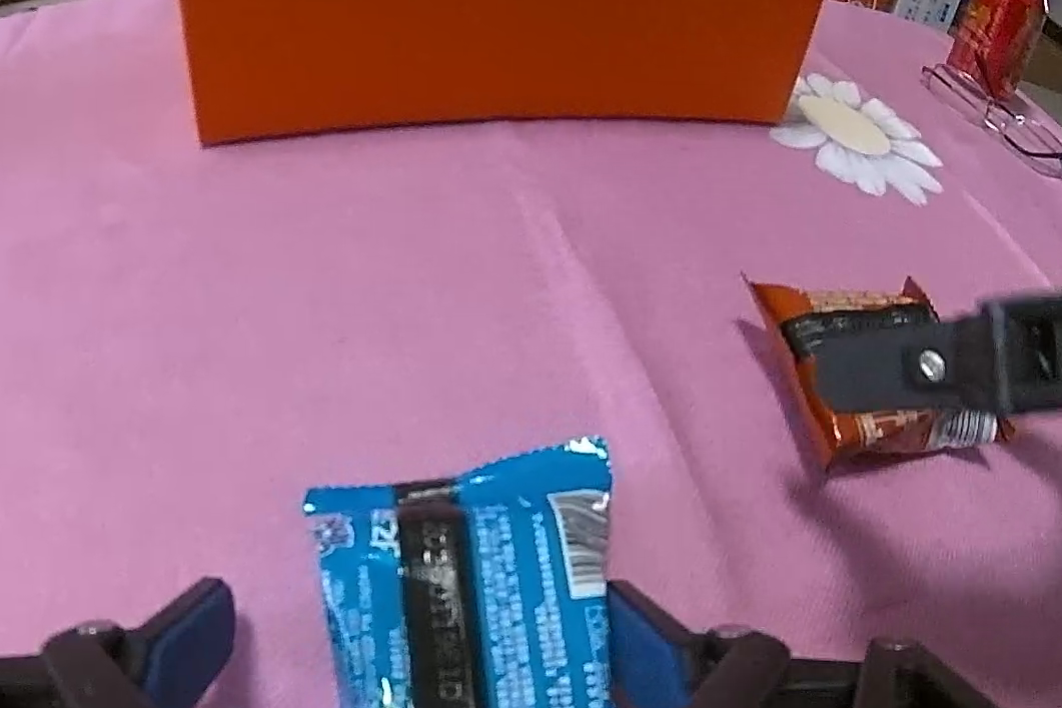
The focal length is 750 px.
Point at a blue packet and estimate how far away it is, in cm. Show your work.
Location: (463, 593)
Opposite edges: (335, 661), (608, 625)
Apparent size = sqrt((608 - 335)**2 + (661 - 625)**2) = 275 px
Real size ~ 5.3 cm
Depth = focal length * real size / apparent size = 750 * 5.3 / 275 = 14.5 cm
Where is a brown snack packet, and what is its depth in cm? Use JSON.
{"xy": [798, 317], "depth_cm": 20.8}
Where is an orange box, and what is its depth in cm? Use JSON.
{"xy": [336, 10], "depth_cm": 25.2}
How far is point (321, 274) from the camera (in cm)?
24.1
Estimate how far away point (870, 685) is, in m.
0.076
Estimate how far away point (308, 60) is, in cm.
26.6
